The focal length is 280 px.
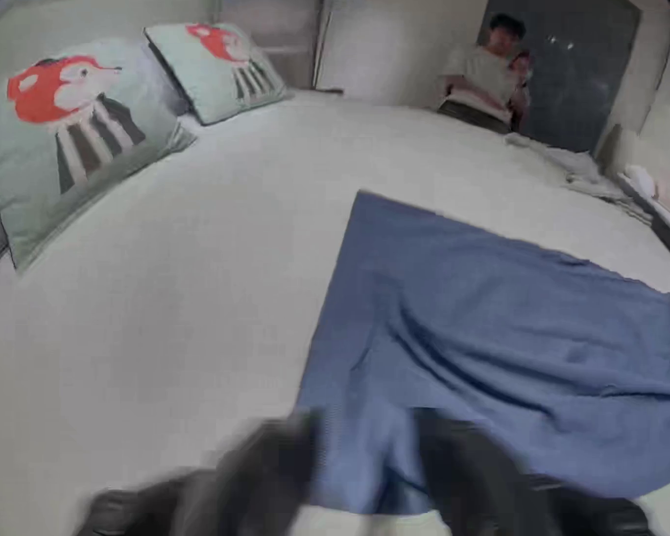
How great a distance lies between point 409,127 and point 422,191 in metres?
0.407

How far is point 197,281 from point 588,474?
364mm

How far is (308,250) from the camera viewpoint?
0.889 feet

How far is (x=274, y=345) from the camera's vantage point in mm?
193

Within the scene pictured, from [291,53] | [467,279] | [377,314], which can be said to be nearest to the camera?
[377,314]

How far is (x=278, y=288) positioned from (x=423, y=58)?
2.515m

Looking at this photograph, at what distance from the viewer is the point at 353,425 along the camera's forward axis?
150 mm

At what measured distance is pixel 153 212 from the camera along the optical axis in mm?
316

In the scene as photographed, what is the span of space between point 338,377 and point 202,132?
24.88 inches

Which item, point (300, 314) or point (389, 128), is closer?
point (300, 314)

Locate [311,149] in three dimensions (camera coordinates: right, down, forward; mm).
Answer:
(-46, -214, 478)

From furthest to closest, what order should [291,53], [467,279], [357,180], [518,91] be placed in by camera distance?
[291,53]
[518,91]
[357,180]
[467,279]

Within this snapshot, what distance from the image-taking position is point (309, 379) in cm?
17.4

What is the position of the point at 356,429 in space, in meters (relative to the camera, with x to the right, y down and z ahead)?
(0.011, 0.096, 0.148)

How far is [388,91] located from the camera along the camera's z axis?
2103 millimetres

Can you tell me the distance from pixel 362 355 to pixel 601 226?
635mm

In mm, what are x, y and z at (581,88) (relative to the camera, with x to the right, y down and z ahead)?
(2097, -1720, 1478)

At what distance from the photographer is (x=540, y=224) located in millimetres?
364

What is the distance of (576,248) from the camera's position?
32.8 centimetres

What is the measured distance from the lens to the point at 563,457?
0.120 metres

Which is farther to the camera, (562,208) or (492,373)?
(562,208)

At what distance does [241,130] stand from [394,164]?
1.167 ft

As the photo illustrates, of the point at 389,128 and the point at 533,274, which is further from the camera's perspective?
the point at 389,128
